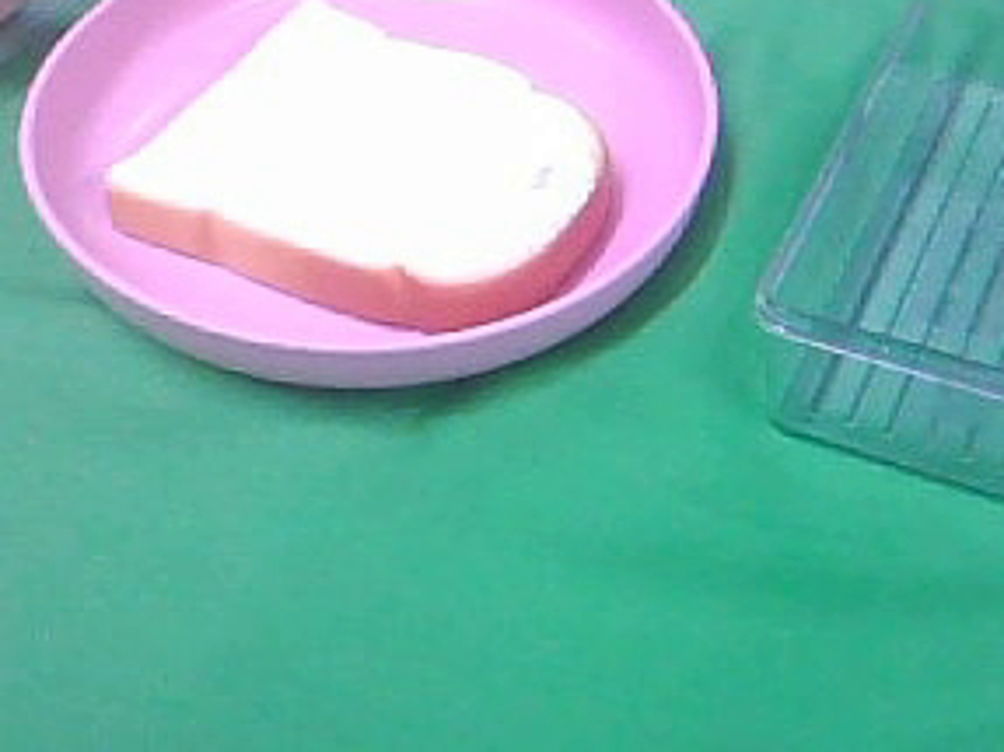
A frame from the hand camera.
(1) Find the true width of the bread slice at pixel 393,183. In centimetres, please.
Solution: 13.1 cm.
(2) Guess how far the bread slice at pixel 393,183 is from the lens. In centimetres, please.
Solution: 50.1 cm.
